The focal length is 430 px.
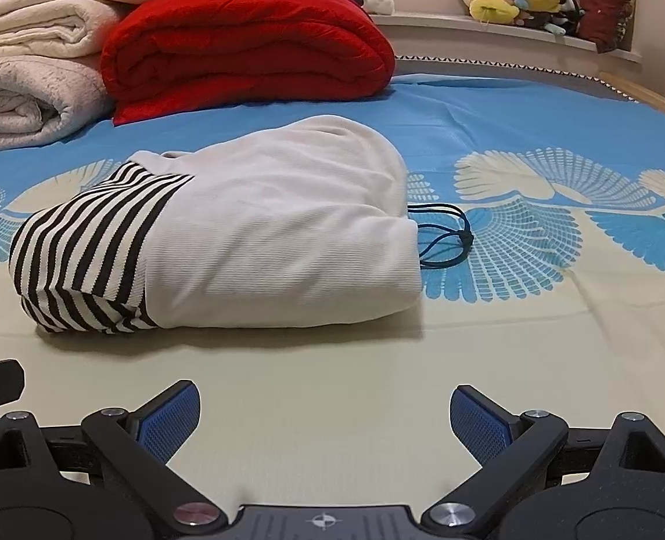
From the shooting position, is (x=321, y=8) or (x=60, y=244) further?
(x=321, y=8)

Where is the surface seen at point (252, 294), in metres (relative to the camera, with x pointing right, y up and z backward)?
(-0.043, -0.013, -0.232)

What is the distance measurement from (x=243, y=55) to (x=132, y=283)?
0.692 meters

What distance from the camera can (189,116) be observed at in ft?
2.469

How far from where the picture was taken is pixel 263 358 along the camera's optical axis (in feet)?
0.749

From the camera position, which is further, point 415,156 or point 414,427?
point 415,156

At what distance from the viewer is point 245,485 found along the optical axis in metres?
0.165

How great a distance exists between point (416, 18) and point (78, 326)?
129.8cm

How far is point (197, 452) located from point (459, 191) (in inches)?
13.45

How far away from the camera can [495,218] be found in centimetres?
36.4

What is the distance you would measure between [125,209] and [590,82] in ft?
4.617

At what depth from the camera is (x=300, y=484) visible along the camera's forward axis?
16.5cm

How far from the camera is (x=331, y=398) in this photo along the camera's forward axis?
0.205 metres

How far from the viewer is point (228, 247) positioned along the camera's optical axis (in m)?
0.229

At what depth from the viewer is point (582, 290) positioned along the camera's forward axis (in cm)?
27.3

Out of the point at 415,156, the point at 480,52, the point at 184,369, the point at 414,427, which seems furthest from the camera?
the point at 480,52

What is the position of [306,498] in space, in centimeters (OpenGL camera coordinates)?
(-1.0, -9.3, -15.9)

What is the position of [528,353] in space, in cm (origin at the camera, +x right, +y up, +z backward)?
(11.1, -4.6, -22.5)

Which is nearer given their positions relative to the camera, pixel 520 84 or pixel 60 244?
pixel 60 244

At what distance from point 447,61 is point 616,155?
813 mm

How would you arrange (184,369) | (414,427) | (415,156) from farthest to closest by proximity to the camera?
(415,156) → (184,369) → (414,427)

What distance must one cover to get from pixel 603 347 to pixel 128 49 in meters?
0.901

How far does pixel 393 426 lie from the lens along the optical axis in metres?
0.189
